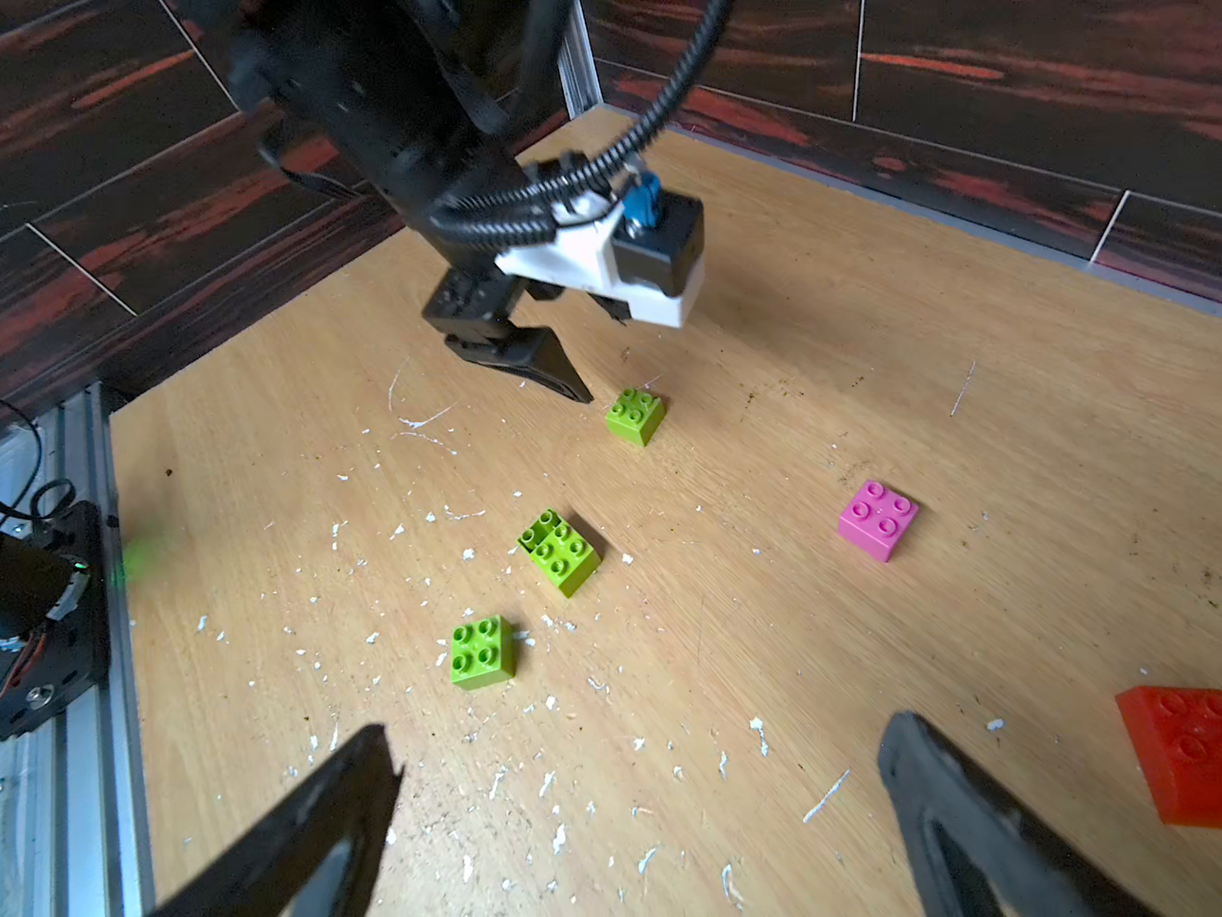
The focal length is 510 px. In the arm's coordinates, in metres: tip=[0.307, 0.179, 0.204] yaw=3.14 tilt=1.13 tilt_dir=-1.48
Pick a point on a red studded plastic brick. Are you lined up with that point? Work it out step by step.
Red studded plastic brick: at (1197, 762)
Where the gripper would land if lowered vertically: (706, 828)
Gap right in the picture ≈ 0.202 m
Gap up in the picture ≈ 0.017 m
Picture right, in the arm's axes = (cos(yaw), sin(yaw)) = (cos(3.14), sin(3.14)) = (-1.000, 0.002)
Picture up, in the arm's axes = (-sin(yaw), cos(yaw)) = (-0.002, -1.000)
Move = gap right × picture right + gap up × picture up = 0.202 × (-1.000, 0.002) + 0.017 × (-0.002, -1.000) = (-0.202, -0.017) m
New position = tip + move = (0.307, 0.179) + (-0.202, -0.017) = (0.105, 0.162) m
Distance to move = √((-0.202)² + (-0.017)²) = 0.203 m
Lined up (within 0.02 m)? 0.203 ≥ 0.02, so no
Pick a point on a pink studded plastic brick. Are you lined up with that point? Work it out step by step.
Pink studded plastic brick: at (877, 517)
Where the gripper would land if lowered vertically: (706, 828)
Gap right in the picture ≈ 0.111 m
Gap up in the picture ≈ 0.135 m
Picture right, in the arm's axes = (cos(yaw), sin(yaw)) = (cos(3.14), sin(3.14)) = (-1.000, 0.002)
Picture up, in the arm's axes = (-sin(yaw), cos(yaw)) = (-0.002, -1.000)
Move = gap right × picture right + gap up × picture up = 0.111 × (-1.000, 0.002) + 0.135 × (-0.002, -1.000) = (-0.111, -0.135) m
New position = tip + move = (0.307, 0.179) + (-0.111, -0.135) = (0.196, 0.044) m
Distance to move = √((-0.111)² + (-0.135)²) = 0.175 m
Lined up (within 0.02 m)? 0.175 ≥ 0.02, so no
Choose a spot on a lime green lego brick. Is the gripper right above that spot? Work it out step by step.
Lime green lego brick: at (485, 657)
Where the gripper would land if lowered vertically: (706, 828)
Gap right in the picture ≈ -0.120 m
Gap up in the picture ≈ 0.077 m
Picture right, in the arm's axes = (cos(yaw), sin(yaw)) = (cos(3.14), sin(3.14)) = (-1.000, 0.002)
Picture up, in the arm's axes = (-sin(yaw), cos(yaw)) = (-0.002, -1.000)
Move = gap right × picture right + gap up × picture up = -0.120 × (-1.000, 0.002) + 0.077 × (-0.002, -1.000) = (0.120, -0.077) m
New position = tip + move = (0.307, 0.179) + (0.120, -0.077) = (0.427, 0.102) m
Distance to move = √(0.120² + (-0.077)²) = 0.143 m
Lined up (within 0.02 m)? 0.143 ≥ 0.02, so no
